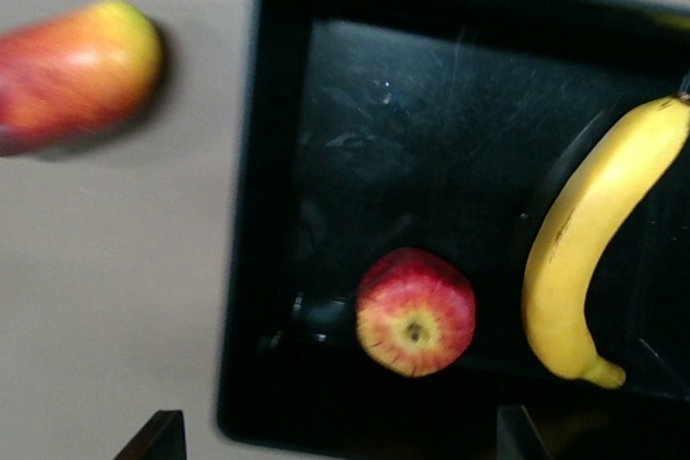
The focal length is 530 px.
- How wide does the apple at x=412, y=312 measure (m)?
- 0.071 m
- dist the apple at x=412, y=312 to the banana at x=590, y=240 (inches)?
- 4.4 in
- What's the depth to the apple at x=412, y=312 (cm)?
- 29.2 cm
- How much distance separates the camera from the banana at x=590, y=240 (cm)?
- 30.5 cm
